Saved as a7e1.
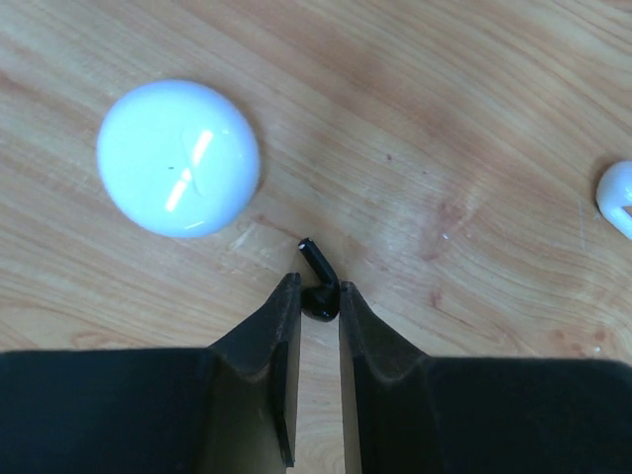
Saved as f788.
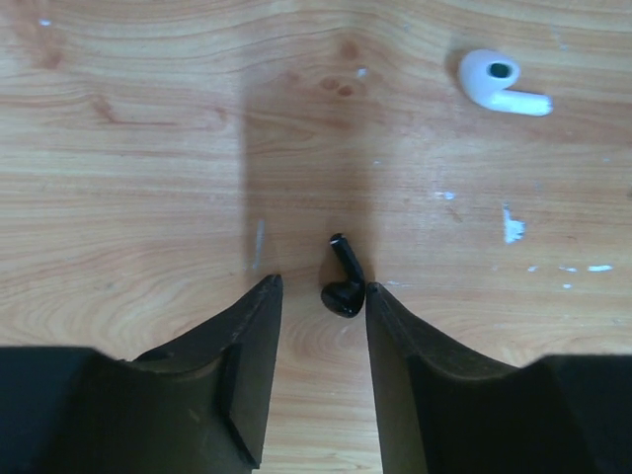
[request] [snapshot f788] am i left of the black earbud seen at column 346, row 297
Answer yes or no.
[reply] yes
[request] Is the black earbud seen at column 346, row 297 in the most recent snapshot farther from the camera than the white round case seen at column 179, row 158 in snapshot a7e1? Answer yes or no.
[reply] yes
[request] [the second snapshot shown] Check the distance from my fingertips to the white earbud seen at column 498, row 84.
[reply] 9.0 cm
